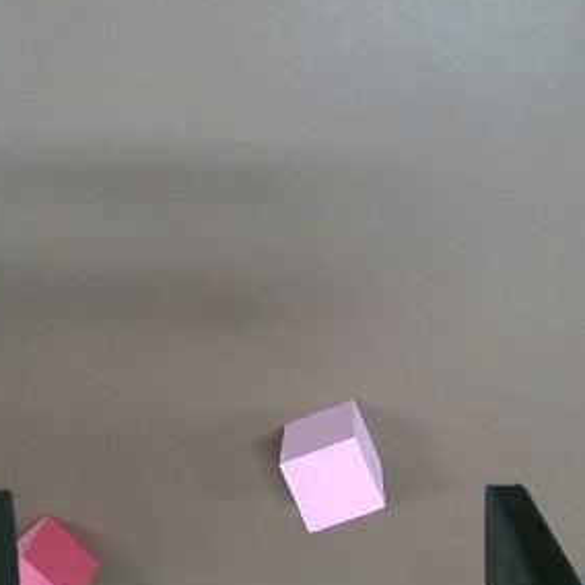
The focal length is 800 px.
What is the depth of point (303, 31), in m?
0.58
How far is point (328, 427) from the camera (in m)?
0.60
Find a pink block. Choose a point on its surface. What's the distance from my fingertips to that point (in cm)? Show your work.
Where the fingertips would meet: at (253, 497), depth ≈ 16.4 cm
Pink block: at (330, 462), depth ≈ 57.0 cm
Ahead = object depth - fingertip depth = 57.0 - 16.4 = 40.6 cm
Right of the fingertips ≈ 2.9 cm
Down from the fingertips ≈ 12.3 cm
Straight-line distance = sqrt(ahead^2 + right^2 + down^2) = sqrt(40.6^2 + 2.9^2 + 12.3^2) = 42.5 cm
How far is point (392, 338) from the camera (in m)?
0.62
